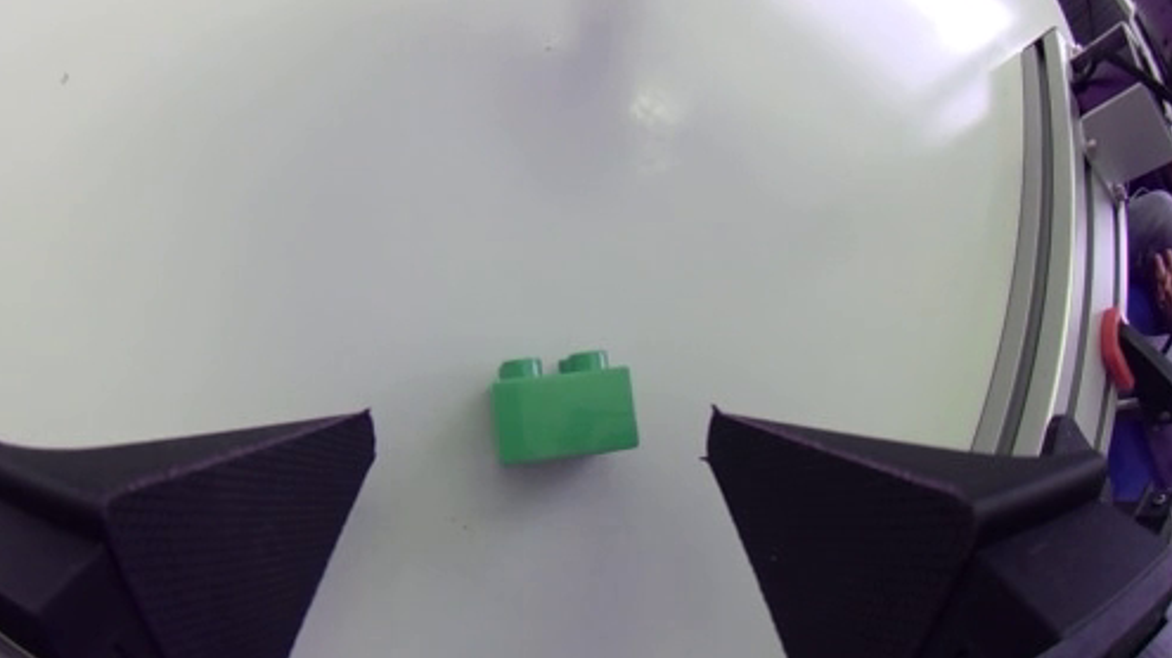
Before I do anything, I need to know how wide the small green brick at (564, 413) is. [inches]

0.8 inches

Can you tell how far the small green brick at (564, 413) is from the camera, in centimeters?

11.6 centimeters

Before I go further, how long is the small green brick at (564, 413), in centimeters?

3.1 centimeters

